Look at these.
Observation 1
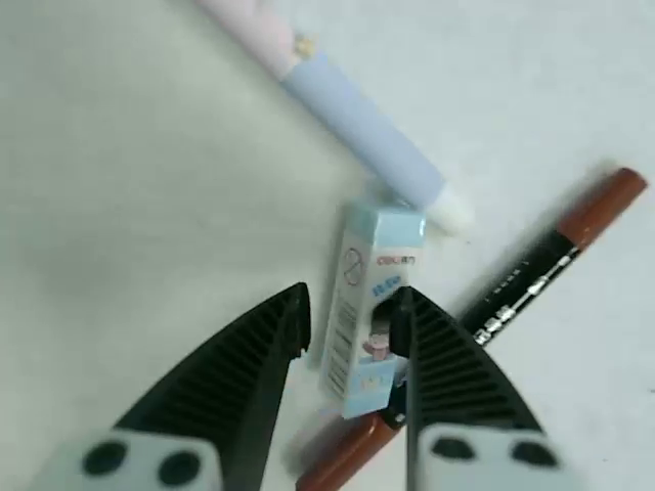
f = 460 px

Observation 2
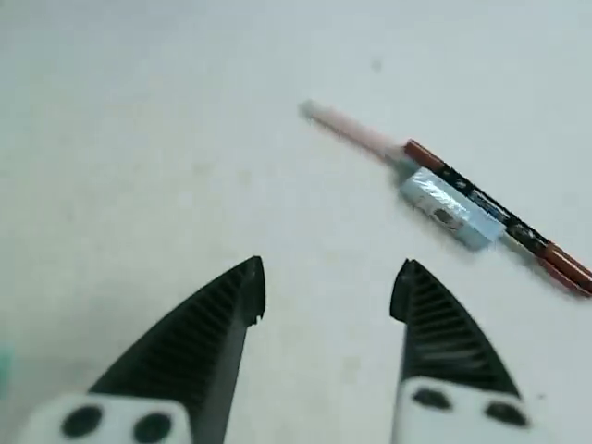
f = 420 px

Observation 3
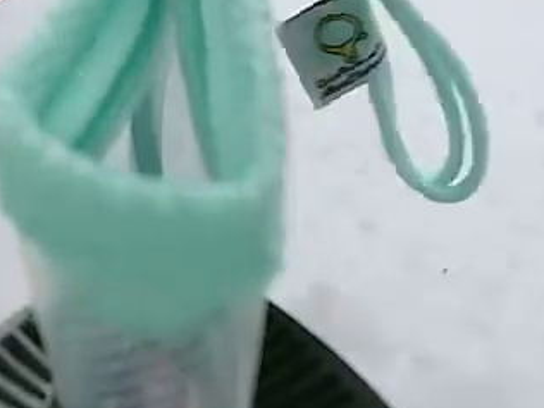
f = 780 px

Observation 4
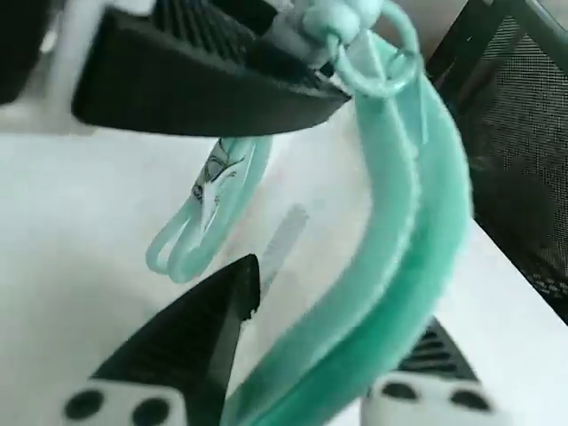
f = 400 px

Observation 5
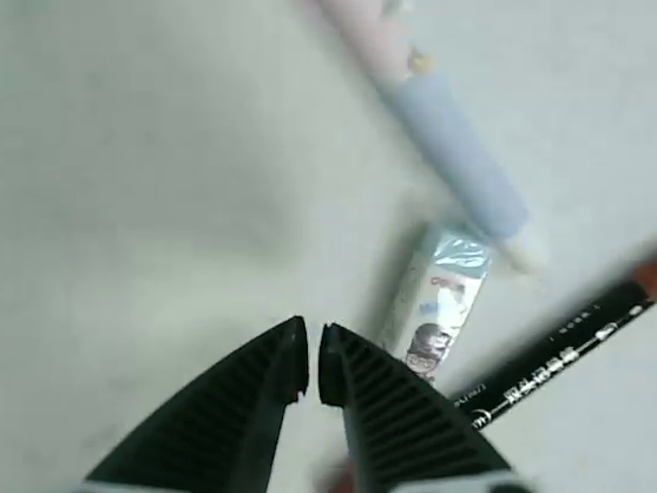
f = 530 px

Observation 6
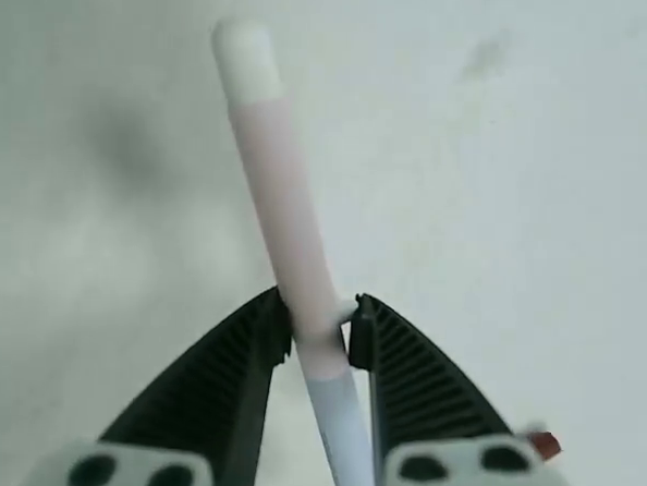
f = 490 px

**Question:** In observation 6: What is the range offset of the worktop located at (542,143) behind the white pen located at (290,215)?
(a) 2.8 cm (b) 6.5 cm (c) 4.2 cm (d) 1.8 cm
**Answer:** b

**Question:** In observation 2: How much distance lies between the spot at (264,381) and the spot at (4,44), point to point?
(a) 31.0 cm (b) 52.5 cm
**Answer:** a

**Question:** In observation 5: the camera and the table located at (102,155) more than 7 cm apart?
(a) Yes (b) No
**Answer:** a

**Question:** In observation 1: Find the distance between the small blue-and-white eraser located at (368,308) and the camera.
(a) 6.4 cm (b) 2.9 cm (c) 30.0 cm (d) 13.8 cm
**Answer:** d

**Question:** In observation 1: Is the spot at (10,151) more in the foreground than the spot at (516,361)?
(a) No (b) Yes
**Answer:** b

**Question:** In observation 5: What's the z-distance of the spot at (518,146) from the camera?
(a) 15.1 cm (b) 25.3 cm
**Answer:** a

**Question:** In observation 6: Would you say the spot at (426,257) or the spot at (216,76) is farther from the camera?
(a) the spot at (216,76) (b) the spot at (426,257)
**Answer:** b

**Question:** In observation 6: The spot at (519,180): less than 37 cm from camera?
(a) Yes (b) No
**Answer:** a

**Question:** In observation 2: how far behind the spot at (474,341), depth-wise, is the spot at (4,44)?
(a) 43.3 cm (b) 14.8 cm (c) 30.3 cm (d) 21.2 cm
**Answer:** d

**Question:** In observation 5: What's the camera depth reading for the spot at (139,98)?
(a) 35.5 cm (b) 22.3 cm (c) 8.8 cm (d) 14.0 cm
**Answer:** d

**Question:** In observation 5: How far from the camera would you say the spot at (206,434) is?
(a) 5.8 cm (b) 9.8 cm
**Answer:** b

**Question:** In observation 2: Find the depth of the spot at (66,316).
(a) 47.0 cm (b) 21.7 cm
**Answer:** b

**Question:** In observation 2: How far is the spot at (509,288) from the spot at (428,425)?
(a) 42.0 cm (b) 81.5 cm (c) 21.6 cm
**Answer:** c

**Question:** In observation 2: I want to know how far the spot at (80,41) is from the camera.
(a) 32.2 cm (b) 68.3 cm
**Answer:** a

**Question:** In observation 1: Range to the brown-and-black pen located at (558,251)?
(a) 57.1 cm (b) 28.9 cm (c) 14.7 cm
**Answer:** c

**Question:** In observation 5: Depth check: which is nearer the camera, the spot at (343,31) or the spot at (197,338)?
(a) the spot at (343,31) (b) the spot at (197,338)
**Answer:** a

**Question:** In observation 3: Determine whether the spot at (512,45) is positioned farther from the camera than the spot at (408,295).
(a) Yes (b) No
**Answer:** a

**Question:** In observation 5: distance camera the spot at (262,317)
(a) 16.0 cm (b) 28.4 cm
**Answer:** a

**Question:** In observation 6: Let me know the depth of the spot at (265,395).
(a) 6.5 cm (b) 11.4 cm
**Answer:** b

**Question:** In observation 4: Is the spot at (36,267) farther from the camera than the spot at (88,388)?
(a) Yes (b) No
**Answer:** a

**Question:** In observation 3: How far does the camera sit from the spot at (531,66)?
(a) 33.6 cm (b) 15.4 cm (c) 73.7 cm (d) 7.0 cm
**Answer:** a

